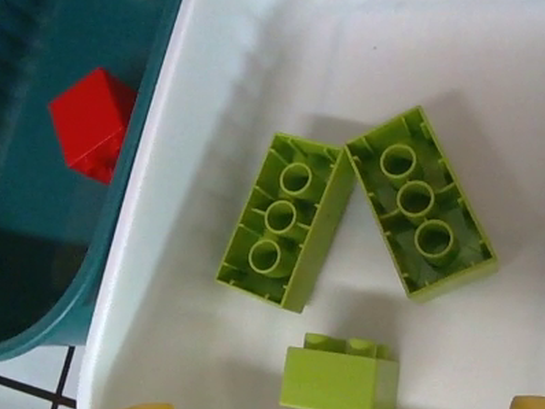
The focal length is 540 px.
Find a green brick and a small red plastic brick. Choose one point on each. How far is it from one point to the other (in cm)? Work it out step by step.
Green brick: pixel (435, 240), depth ≈ 18.8 cm
Small red plastic brick: pixel (91, 114), depth ≈ 23.9 cm
Difference in the image plane ≈ 15.2 cm
Depth difference = 23.9 - 18.8 = 5.1 cm
Straight-line distance = sqrt(difference in the image plane^2 + depth difference^2) = sqrt(15.2^2 + 5.1^2) = 16.0 cm
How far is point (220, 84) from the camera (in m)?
0.21
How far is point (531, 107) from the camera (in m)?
0.21
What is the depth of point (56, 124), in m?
0.24
